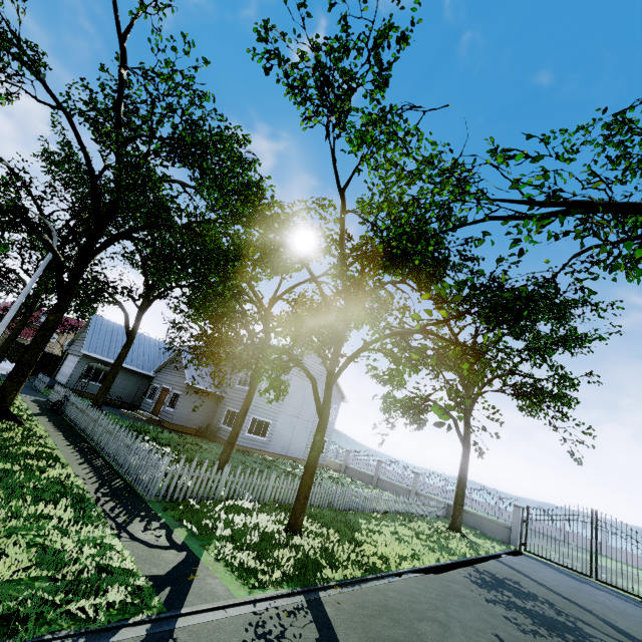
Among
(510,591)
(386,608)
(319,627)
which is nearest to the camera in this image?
(319,627)

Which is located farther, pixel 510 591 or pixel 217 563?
pixel 510 591

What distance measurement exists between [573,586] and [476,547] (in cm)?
395

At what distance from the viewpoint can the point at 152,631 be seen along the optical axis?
402 centimetres

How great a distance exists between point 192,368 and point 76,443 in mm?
13359

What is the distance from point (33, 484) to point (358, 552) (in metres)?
8.26

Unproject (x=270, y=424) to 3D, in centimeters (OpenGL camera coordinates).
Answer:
(-379, -778, -2405)

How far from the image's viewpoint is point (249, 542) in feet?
24.5

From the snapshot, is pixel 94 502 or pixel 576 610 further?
pixel 576 610

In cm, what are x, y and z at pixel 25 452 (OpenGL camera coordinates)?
(-792, -354, -861)

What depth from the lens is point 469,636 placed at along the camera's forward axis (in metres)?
6.54

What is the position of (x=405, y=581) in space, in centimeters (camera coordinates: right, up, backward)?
(226, -694, -855)

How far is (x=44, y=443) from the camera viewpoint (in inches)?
392

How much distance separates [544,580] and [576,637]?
678cm

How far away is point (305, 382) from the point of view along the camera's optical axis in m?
26.8

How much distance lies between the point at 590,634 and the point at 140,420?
24.0 metres

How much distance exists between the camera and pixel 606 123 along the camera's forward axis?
8086mm

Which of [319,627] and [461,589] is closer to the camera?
[319,627]

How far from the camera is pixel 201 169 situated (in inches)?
548

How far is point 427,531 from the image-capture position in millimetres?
15266

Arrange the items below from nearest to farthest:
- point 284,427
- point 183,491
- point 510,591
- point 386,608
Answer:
point 386,608, point 183,491, point 510,591, point 284,427

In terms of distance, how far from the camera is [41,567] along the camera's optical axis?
4.41 m

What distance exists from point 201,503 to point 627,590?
71.9 ft
